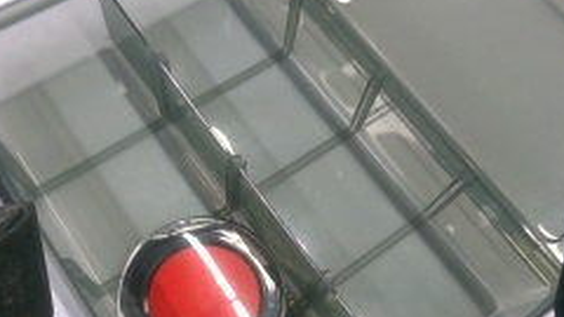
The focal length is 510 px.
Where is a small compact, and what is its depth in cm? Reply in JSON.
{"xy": [200, 306], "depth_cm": 18.4}
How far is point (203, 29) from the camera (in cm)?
23.5
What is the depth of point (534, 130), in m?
0.229
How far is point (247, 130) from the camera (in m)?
0.219
